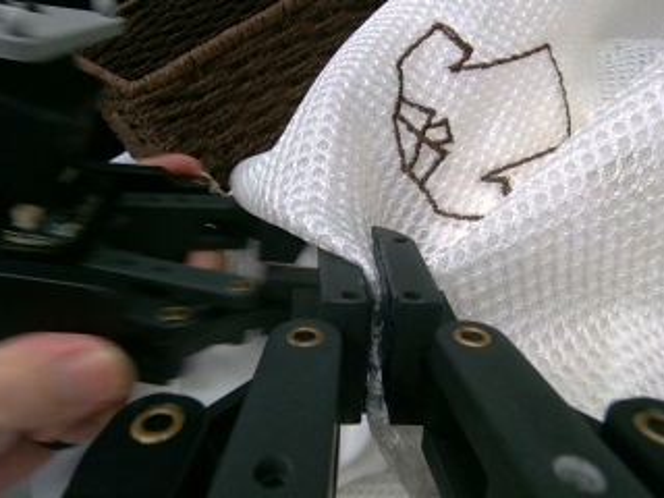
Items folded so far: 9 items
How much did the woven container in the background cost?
Can't tell from the photo.
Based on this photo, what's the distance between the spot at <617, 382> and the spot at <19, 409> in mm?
That's roughly 158 mm.
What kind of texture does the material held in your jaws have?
A mesh with small holes.
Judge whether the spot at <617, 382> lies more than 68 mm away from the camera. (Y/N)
Y
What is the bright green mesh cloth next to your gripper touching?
The mesh cloth is white, not green, and it is touching your gripper's jaws.
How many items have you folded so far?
9 items.
